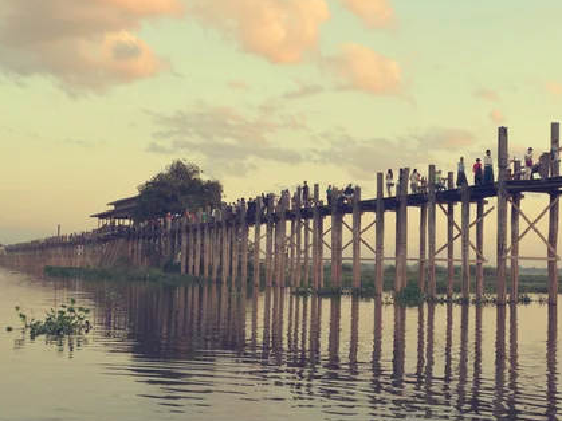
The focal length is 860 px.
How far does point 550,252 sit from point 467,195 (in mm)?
4120

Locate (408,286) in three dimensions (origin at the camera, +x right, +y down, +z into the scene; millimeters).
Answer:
(5530, 3291, 37446)

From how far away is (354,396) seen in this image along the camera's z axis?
1220cm

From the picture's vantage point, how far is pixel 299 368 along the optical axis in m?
15.3

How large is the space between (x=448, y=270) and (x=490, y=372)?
20.3m

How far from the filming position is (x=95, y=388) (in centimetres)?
1247

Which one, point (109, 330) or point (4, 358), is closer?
point (4, 358)

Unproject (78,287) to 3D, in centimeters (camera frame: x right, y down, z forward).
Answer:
(-1173, 447, 5001)

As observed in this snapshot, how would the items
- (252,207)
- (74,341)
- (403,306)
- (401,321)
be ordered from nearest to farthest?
1. (74,341)
2. (401,321)
3. (403,306)
4. (252,207)

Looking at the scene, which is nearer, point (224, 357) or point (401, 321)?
point (224, 357)

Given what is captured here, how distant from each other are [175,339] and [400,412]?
9524 mm

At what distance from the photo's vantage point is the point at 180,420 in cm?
1019

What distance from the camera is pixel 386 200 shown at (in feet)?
126

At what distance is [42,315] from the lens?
1053 inches

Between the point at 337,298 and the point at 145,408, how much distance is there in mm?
26427

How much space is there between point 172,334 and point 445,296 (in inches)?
736

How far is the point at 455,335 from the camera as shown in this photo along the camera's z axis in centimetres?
2134

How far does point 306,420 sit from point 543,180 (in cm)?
2210

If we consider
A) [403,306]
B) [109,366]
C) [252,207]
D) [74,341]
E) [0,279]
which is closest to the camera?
[109,366]

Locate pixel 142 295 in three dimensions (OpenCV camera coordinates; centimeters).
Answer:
(-649, 400, 4053)

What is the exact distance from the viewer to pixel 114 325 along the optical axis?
2359 cm

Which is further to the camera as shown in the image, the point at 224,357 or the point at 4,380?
the point at 224,357

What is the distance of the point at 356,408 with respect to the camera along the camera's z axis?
11.2 m
